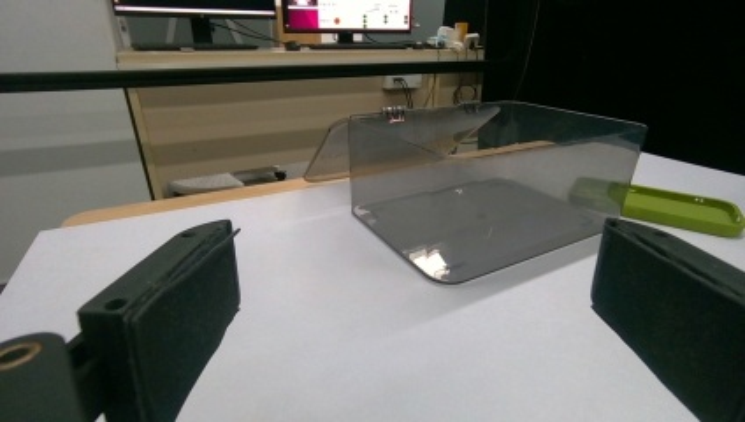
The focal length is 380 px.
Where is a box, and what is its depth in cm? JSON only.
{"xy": [491, 189], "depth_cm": 26.2}
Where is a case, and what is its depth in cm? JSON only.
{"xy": [682, 210], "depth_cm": 40.7}
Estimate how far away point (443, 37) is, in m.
1.91
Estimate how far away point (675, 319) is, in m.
0.07
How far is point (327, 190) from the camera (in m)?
0.46
